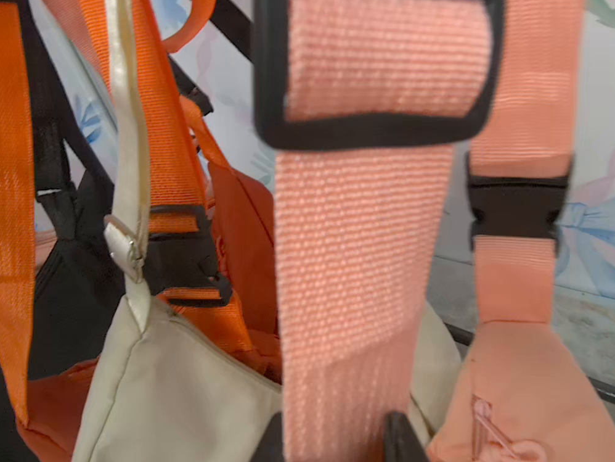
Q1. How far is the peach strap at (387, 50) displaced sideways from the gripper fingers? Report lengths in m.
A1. 0.006 meters to the right, roughly.

